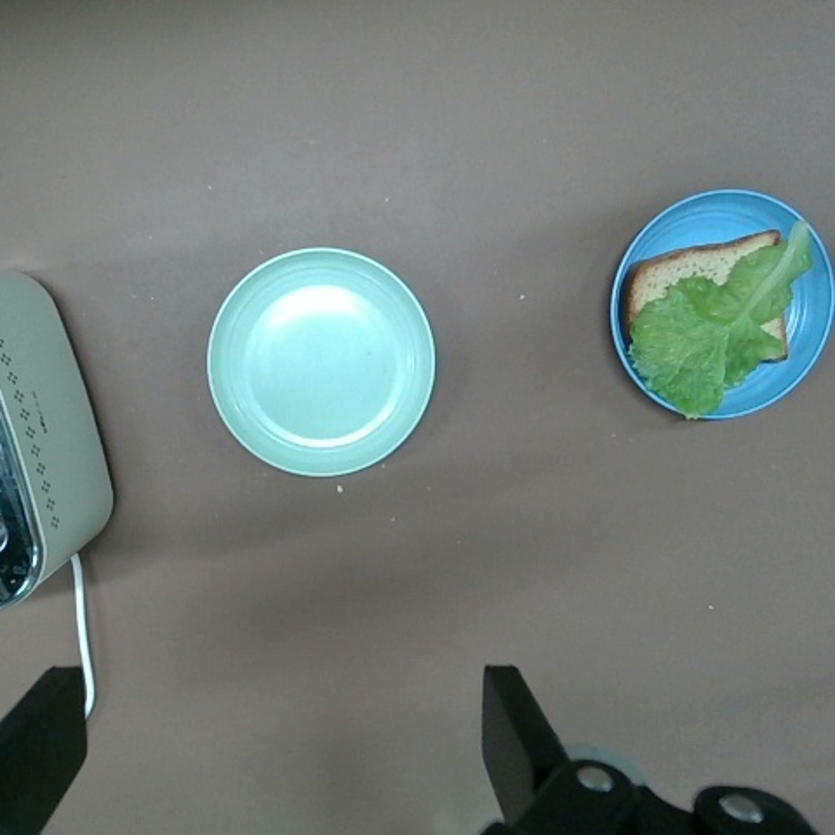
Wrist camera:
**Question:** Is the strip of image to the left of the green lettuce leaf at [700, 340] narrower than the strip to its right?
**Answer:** no

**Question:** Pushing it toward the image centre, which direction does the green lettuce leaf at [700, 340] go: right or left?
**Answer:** left

